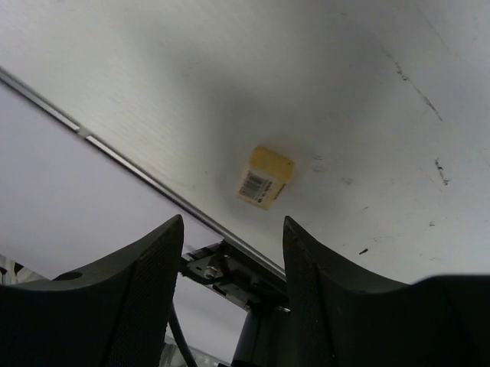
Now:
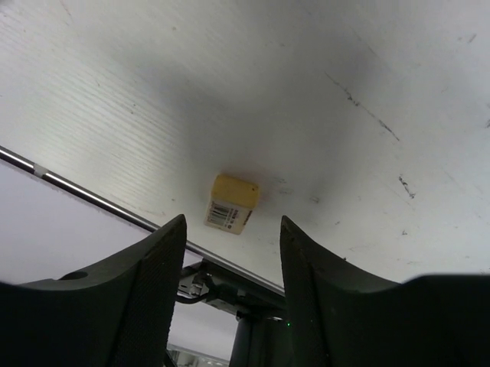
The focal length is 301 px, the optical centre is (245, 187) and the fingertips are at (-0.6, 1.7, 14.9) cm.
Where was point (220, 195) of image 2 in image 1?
[257, 165]
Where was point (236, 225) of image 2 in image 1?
[266, 199]
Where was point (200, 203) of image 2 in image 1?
[232, 177]
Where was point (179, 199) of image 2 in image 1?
[211, 172]
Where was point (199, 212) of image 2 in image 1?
[229, 187]
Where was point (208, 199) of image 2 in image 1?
[242, 171]
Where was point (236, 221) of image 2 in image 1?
[267, 194]
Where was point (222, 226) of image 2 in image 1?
[252, 200]
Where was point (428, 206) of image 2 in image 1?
[461, 195]
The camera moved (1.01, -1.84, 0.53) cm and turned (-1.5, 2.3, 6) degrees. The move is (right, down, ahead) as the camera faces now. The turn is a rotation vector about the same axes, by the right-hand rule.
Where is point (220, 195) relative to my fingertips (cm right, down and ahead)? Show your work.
Same point in image 1: (257, 165)
Lens distortion: small
Corrected for the turn = (257, 165) rotated by (1.5, -2.3, -6) degrees = (242, 157)
Shift in y = 157 − 195 = -38 px
Pixels from centre = 157 − 187 = -30 px
Depth = (focal length × move down − pixels from centre × move ahead) / shift = (301 × (-1.84) − (-30) × 0.53) / (-38) = (-553.84 − (-15.9)) / (-38) = -537.94 / (-38) = 14.2 cm
Right of the camera = (x − centre x) × depth / focal length = (220 − 245) × 14.2 / 301 = -1.2 cm
Down from the camera = (y − centre y) × depth / focal length = (195 − 187) × 14.2 / 301 = 0.4 cm
Offset = (right, down, depth) − fingertips = (-1.2, 0.4, 14.2) − (-0.6, 1.7, 14.9) = (-0.6, -1.3, -0.7) cm
Between the fingers? maybe
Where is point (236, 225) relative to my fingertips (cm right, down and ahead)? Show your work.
Same point in image 1: (266, 199)
Lens distortion: small
Corrected for the turn = (266, 199) rotated by (1.5, -2.3, -6) degrees = (255, 189)
Shift in y = 189 − 225 = -36 px
Pixels from centre = 189 − 187 = 2 px
Depth = (focal length × move down − pixels from centre × move ahead) / shift = (301 × (-1.84) − 2 × 0.53) / (-36) = (-553.84 − 1.06) / (-36) = -554.9 / (-36) = 15.4 cm
Right of the camera = (x − centre x) × depth / focal length = (236 − 245) × 15.4 / 301 = -0.5 cm
Down from the camera = (y − centre y) × depth / focal length = (225 − 187) × 15.4 / 301 = 1.9 cm
Offset = (right, down, depth) − fingertips = (-0.5, 1.9, 15.4) − (-0.6, 1.7, 14.9) = (0.1, 0.2, 0.5) cm
Between the fingers? yes
